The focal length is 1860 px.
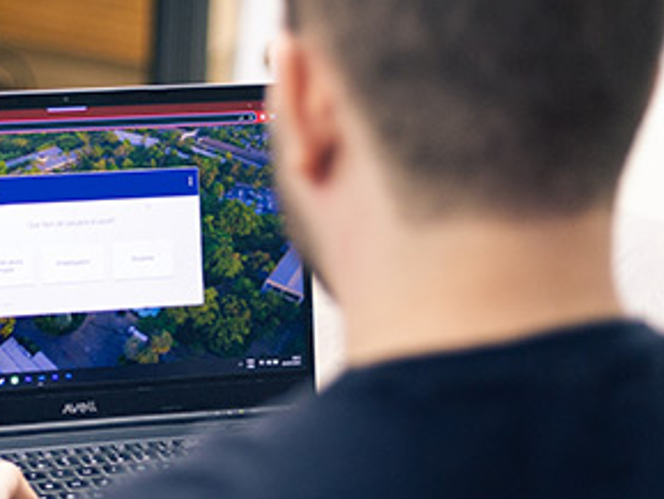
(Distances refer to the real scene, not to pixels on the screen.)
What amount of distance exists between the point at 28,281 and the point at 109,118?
0.14 m

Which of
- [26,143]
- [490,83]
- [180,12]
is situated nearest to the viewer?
[490,83]

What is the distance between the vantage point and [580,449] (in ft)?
2.27

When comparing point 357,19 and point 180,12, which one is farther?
point 180,12

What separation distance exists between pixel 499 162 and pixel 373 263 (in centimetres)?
7

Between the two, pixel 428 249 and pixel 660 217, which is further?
pixel 660 217

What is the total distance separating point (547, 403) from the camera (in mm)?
694

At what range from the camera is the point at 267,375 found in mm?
1417

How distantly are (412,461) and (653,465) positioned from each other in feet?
0.31

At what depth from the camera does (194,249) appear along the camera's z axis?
1382 mm

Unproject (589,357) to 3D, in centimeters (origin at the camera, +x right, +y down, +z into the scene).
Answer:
(10, 4, 71)

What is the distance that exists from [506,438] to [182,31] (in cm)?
314

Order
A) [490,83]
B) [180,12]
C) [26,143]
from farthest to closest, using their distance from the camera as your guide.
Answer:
[180,12], [26,143], [490,83]

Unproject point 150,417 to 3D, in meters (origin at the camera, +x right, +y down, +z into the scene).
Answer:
(-0.13, 0.12, 1.38)

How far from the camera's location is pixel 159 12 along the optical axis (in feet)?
12.3

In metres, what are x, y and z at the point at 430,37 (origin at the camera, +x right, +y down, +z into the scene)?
(0.04, -0.08, 0.69)

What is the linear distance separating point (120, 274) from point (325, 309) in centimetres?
30

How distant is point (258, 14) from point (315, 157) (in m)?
3.59

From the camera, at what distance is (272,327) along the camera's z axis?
4.64ft

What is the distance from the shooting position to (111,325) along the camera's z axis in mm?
1365

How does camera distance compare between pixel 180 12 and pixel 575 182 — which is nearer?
pixel 575 182

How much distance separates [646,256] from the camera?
182 centimetres

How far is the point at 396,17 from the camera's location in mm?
696
